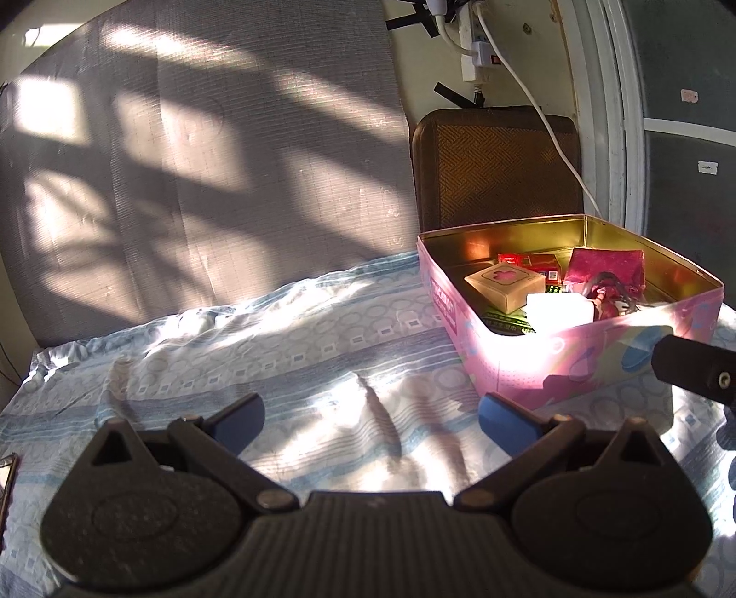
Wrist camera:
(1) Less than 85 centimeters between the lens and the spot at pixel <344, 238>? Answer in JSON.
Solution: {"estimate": true}
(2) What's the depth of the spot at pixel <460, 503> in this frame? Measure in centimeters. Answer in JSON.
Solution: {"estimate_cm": 6.1}
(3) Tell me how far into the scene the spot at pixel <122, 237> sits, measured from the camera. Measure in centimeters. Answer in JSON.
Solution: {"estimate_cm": 41.9}
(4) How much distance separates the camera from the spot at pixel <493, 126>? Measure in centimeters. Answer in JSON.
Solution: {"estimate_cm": 47.1}
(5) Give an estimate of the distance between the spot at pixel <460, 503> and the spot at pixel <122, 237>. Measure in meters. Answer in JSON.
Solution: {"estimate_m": 0.571}
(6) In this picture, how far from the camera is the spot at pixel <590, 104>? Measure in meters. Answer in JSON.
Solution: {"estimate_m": 0.473}
